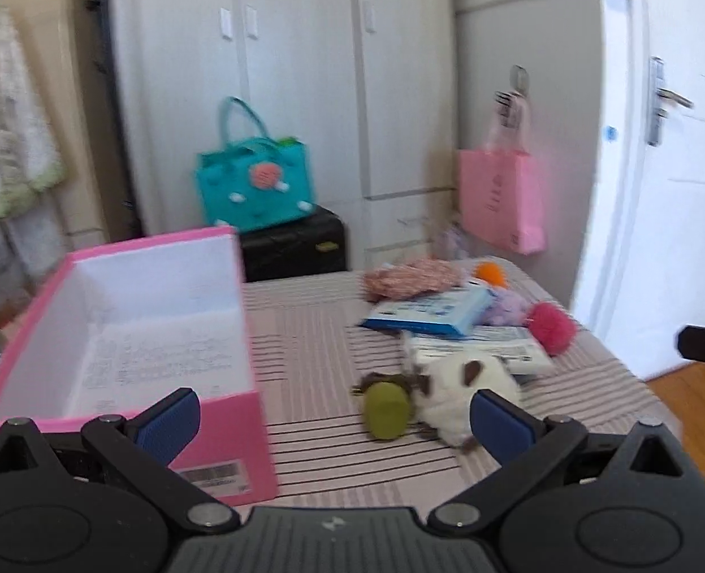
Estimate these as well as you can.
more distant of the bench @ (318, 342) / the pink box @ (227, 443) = The bench
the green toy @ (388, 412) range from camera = 31 centimetres
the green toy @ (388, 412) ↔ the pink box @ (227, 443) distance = 13 centimetres
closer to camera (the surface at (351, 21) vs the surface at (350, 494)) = The surface at (350, 494)
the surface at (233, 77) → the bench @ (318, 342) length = 92 centimetres
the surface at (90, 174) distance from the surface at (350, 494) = 125 centimetres
